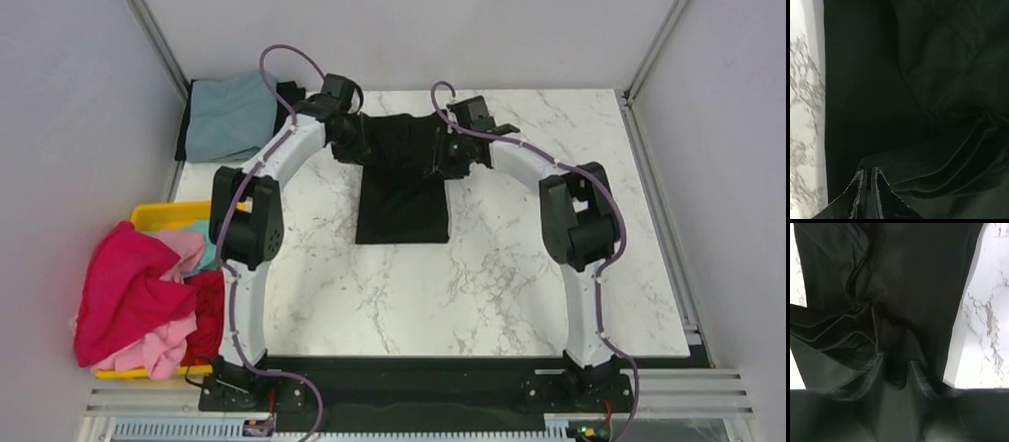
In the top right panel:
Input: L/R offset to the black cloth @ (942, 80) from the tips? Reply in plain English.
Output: The side-to-side move that centers the gripper on the black cloth @ (942, 80) is 0.056 m right.
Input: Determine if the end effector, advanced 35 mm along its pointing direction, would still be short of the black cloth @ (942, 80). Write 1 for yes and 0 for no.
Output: 1
